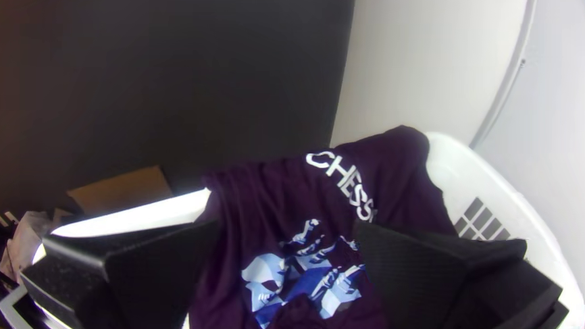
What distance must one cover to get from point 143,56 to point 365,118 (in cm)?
75.5

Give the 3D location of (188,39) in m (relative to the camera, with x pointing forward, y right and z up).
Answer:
(0.553, -0.294, 0.362)

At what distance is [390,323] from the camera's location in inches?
2.82

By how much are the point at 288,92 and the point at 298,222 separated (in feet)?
2.245

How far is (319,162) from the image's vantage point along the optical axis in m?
0.216

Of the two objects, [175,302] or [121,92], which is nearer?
[175,302]

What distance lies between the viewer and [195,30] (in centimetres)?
54.3

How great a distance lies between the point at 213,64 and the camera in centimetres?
64.2

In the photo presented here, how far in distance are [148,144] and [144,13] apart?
18.57 inches

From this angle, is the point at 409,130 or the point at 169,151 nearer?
the point at 409,130

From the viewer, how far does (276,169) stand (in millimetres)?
208

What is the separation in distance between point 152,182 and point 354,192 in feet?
2.897

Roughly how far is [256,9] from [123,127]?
0.587 m

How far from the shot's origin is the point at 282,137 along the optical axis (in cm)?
97.0

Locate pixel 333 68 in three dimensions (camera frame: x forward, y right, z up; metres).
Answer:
(0.814, 0.155, 0.359)

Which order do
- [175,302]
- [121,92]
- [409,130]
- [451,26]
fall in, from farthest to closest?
[121,92], [451,26], [409,130], [175,302]

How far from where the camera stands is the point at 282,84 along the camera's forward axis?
31.11 inches

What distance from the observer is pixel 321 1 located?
606mm

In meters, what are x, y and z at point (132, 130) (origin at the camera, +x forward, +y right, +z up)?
(0.671, -0.560, 0.121)

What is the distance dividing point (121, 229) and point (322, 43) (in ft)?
2.558

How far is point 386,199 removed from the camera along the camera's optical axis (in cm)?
25.4

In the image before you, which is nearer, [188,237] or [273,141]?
[188,237]

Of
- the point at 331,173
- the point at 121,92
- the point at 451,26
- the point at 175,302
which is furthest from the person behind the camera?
the point at 121,92
